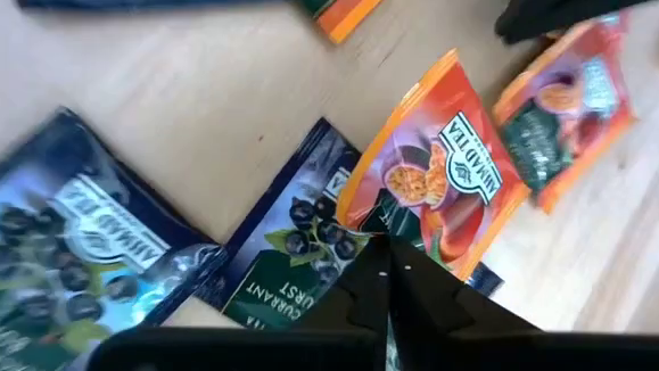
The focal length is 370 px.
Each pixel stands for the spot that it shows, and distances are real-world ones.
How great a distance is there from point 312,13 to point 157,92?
5.6 cm

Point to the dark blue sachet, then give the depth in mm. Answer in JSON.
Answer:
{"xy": [291, 247], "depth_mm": 130}

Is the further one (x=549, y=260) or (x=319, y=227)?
(x=549, y=260)

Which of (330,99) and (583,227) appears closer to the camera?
(330,99)

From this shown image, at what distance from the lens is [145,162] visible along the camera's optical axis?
114mm

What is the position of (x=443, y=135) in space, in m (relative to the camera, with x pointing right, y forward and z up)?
(0.036, 0.115, 0.016)

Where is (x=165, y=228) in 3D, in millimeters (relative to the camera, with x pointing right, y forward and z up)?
(-51, 115, -13)

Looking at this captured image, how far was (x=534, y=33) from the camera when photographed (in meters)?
0.14

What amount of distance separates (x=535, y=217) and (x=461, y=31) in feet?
0.32

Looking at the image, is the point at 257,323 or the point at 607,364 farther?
the point at 257,323

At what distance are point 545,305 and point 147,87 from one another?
0.21 metres

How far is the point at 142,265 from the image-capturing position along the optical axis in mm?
114

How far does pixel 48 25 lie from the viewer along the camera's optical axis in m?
0.10

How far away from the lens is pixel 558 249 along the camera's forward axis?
7.40 inches

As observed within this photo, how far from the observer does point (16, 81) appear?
101mm

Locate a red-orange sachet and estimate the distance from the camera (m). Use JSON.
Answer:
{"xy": [435, 179], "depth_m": 0.115}

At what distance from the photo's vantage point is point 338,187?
5.26 inches

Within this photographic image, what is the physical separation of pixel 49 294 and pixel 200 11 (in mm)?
94

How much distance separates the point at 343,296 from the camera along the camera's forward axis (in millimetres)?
67
